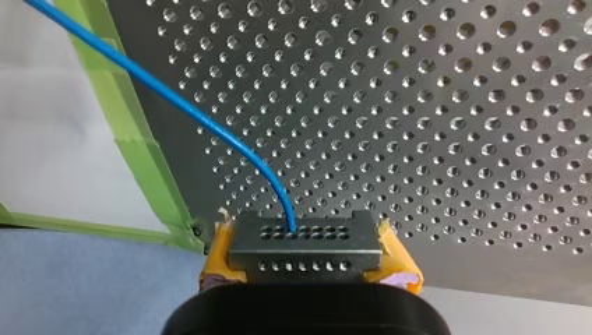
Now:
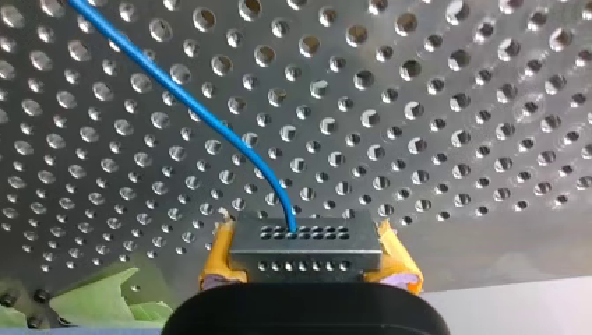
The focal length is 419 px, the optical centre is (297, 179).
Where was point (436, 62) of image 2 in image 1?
[579, 150]
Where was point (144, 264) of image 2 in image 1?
hidden
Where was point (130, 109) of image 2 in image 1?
[346, 135]
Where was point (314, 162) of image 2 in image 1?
[463, 193]
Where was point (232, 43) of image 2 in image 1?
[437, 111]
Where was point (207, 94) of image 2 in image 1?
[404, 136]
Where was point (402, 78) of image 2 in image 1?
[551, 155]
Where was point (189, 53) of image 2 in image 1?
[404, 111]
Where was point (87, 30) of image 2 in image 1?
[341, 85]
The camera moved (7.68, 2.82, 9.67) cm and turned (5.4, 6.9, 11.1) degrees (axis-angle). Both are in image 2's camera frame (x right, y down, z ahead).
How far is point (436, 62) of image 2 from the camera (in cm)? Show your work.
Same point in image 1: (579, 150)
Lens distortion: small
Corrected for the turn = (579, 150) rotated by (-5.4, -6.9, -11.1) degrees = (503, 145)
Shift in y = 145 - 62 = 83 px
Pixels from centre = 145 - 179 = -34 px
Depth = (focal length * move down - pixels from centre * move ahead) / shift = (419 * 2.82 - (-34) * 9.67) / 83 = (1181.58 - (-328.78)) / 83 = 1510.36 / 83 = 18.2 cm
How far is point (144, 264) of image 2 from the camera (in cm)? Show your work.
Same point in image 1: hidden, so can't triangulate
Depth by eye ~ 28.0 cm
